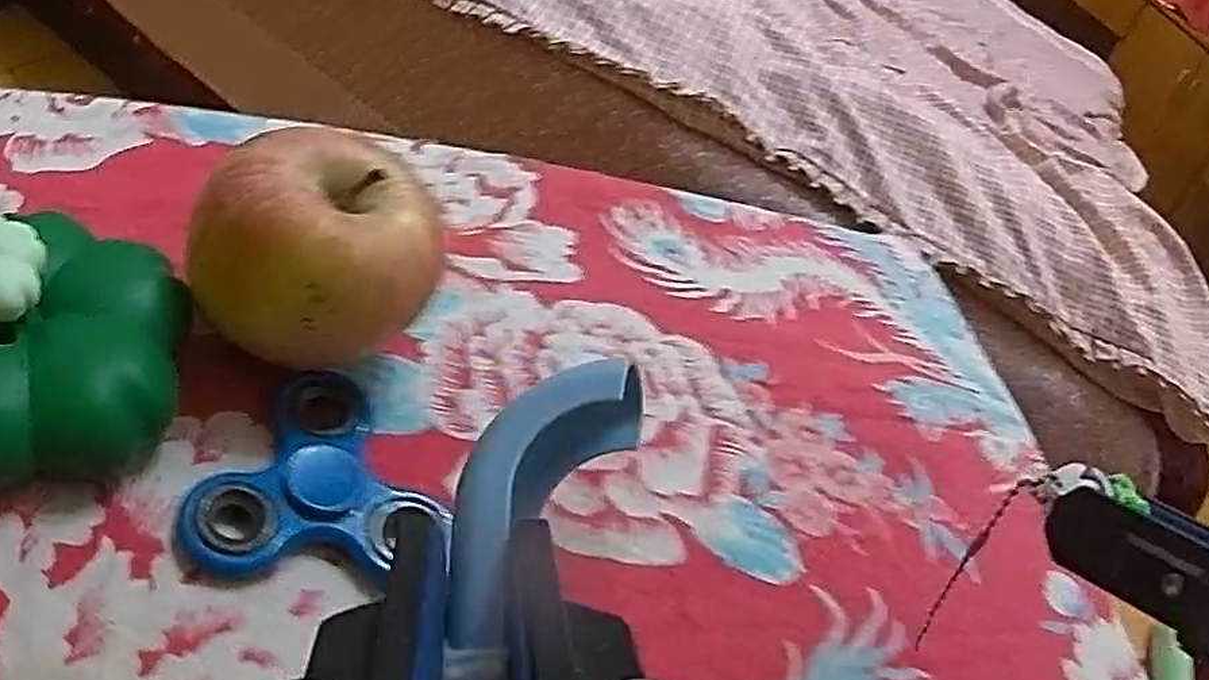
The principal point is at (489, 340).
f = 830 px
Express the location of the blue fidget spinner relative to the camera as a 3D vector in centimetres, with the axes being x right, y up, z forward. -4.2, -4.2, 20.6
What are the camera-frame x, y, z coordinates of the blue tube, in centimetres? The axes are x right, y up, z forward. 1.5, -1.3, 13.1
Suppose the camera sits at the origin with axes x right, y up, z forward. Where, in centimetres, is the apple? -4.2, 2.0, 20.6
